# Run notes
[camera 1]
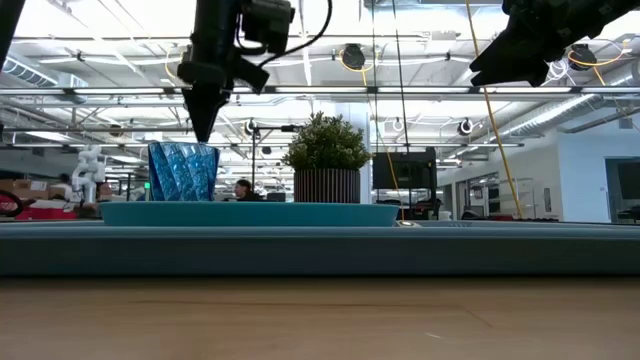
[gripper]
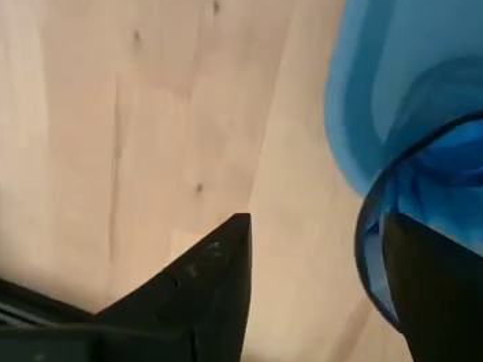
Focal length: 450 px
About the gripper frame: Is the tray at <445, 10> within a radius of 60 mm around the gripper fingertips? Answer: No.
